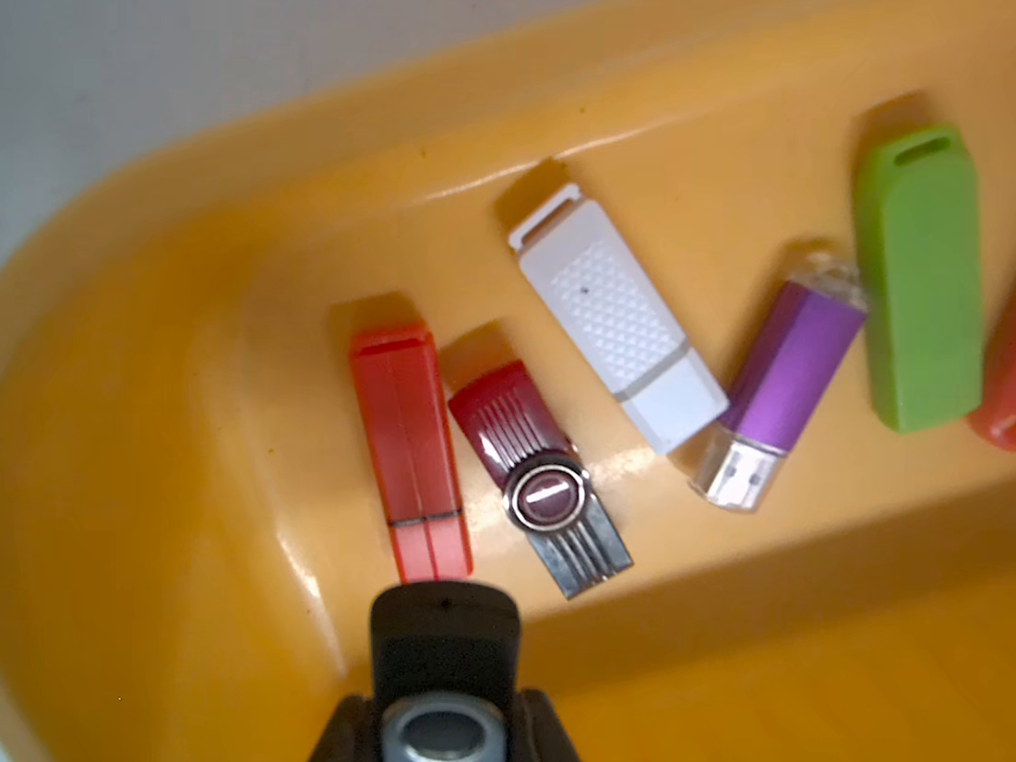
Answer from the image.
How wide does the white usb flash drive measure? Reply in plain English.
0.7 inches

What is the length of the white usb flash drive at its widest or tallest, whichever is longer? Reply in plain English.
2.2 inches, roughly.

